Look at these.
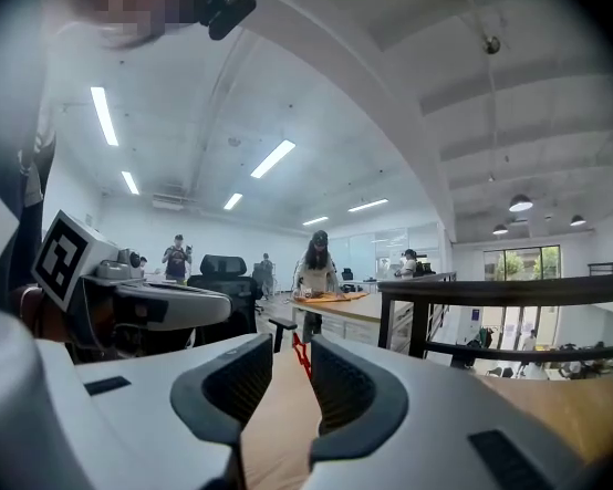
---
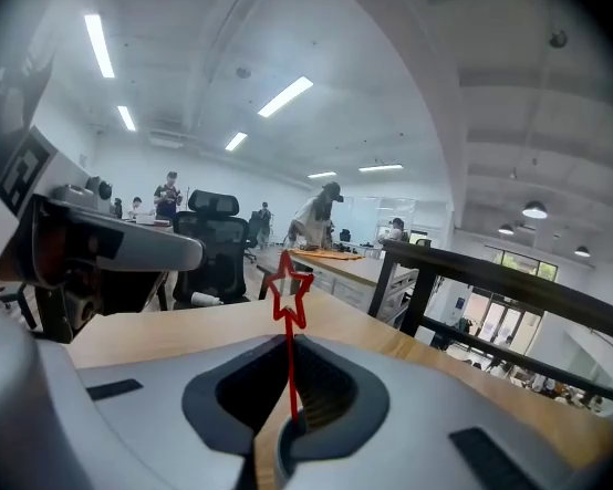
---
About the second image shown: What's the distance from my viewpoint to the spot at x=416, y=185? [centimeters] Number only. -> 518
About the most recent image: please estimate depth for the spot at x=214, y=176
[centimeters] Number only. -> 531
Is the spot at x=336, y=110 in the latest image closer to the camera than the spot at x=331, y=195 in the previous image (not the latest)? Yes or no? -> Yes.
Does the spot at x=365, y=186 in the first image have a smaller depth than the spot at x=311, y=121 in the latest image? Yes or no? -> No.
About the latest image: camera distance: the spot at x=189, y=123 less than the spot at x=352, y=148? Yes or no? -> Yes.
